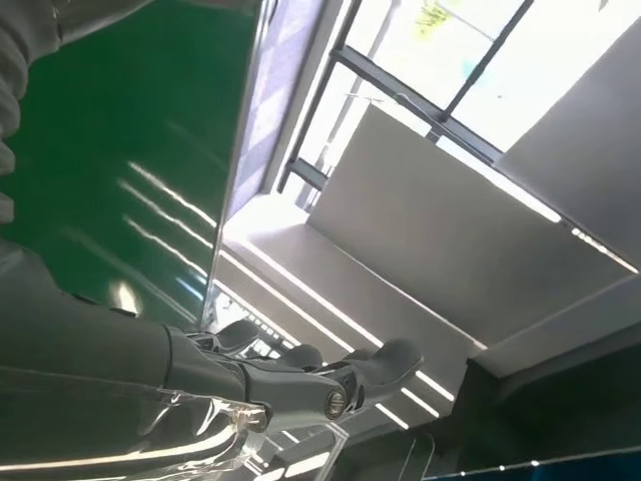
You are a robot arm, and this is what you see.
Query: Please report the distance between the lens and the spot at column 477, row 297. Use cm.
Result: Looks like 417 cm.
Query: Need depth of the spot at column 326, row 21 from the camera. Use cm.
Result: It's about 318 cm away.
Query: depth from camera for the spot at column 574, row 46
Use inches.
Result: Somewhere near 109 in.
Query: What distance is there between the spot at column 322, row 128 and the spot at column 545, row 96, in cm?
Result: Around 196 cm, point to point.
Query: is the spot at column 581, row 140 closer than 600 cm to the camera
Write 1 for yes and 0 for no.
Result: 1
